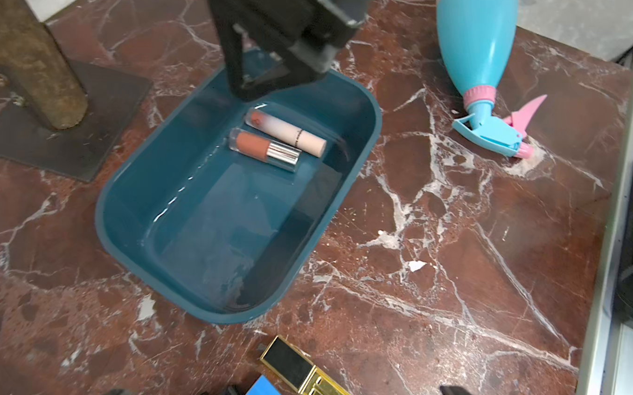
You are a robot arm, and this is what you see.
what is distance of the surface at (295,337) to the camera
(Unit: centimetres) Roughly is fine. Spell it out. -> Twenty-six centimetres
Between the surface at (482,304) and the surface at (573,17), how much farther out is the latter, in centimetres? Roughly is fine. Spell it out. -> Twenty-four centimetres
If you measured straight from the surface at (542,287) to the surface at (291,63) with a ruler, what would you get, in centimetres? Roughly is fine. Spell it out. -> Thirty centimetres
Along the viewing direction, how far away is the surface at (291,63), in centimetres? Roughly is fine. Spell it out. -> Seventeen centimetres
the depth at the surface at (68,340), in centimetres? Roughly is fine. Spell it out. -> Twenty-three centimetres
